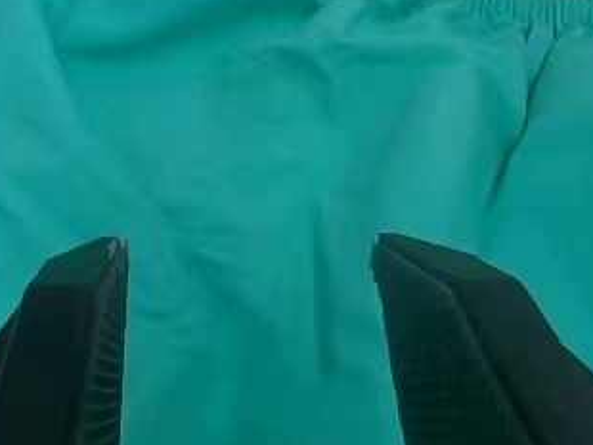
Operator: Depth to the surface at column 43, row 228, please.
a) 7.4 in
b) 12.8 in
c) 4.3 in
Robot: a)
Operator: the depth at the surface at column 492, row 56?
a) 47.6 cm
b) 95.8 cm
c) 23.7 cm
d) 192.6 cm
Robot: c)
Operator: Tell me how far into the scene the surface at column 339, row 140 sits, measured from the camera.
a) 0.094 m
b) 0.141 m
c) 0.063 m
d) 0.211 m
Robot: d)
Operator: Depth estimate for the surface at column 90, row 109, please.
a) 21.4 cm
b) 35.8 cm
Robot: a)
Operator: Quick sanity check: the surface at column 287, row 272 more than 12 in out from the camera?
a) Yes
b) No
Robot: b)
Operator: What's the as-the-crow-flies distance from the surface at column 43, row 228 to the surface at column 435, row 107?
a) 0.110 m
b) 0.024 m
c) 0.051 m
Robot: a)
